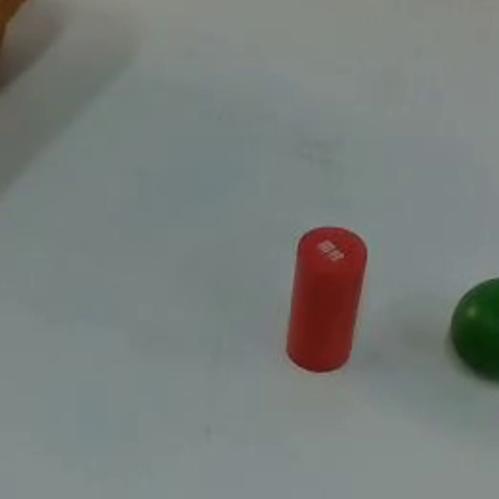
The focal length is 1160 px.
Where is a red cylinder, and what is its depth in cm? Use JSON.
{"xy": [333, 255], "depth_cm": 47.2}
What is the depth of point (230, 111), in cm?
63.3
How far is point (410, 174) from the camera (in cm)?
60.1
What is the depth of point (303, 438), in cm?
48.7
